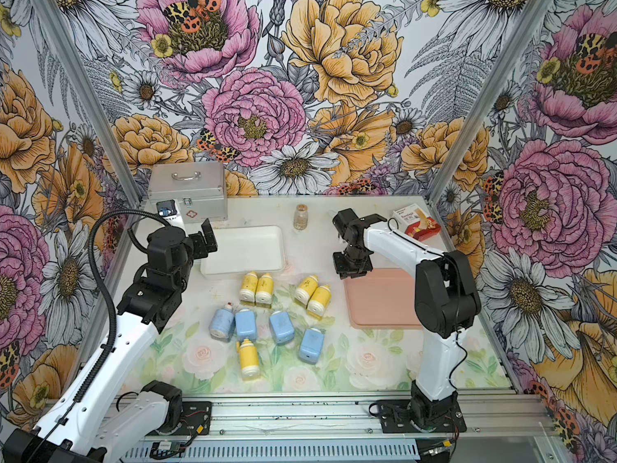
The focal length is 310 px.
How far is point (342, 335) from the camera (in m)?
0.89
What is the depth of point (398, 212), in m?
1.13
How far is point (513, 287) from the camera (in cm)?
87.2
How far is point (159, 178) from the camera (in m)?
1.08
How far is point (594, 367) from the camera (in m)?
0.66
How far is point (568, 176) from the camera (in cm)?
70.9
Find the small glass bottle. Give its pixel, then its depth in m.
(300, 217), 1.116 m
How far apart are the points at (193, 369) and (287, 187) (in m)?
0.73
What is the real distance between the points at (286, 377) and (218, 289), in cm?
33.0
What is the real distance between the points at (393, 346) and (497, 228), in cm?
47.2
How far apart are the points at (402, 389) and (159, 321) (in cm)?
64.8
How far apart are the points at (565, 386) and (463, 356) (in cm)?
36.2
